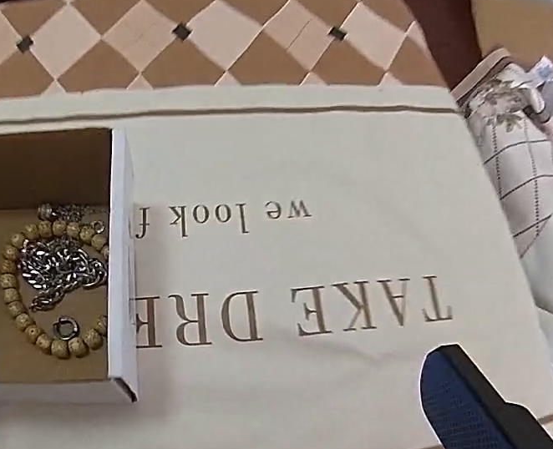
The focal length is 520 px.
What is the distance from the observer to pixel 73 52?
0.343 m

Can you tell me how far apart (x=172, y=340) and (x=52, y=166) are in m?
0.113

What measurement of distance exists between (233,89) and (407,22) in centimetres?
17.6

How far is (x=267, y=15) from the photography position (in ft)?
1.264

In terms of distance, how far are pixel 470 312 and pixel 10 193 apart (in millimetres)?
283

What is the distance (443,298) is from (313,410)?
10.5 cm

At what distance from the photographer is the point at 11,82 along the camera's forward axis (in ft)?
1.062

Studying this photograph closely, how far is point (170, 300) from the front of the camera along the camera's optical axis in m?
0.275

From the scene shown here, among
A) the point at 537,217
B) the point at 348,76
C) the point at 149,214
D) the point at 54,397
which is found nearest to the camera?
the point at 54,397

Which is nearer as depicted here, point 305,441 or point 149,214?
point 305,441

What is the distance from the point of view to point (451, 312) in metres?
0.297

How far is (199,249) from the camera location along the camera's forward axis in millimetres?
291

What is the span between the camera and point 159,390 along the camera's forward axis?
253 millimetres

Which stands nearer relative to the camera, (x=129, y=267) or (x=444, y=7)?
(x=129, y=267)

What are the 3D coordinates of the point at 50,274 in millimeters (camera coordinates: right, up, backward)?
(-124, -29, -266)

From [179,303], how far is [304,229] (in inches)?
3.40

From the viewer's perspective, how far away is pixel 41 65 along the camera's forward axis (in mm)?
333

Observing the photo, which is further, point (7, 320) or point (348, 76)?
point (348, 76)

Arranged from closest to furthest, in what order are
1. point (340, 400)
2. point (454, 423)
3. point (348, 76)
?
point (454, 423) < point (340, 400) < point (348, 76)

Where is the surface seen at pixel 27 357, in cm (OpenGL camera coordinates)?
(-13.0, -7.3, -24.6)

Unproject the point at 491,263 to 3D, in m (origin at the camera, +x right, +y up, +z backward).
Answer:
(0.141, -0.026, -0.317)

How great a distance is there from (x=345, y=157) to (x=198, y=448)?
0.657ft

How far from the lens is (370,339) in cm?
28.2
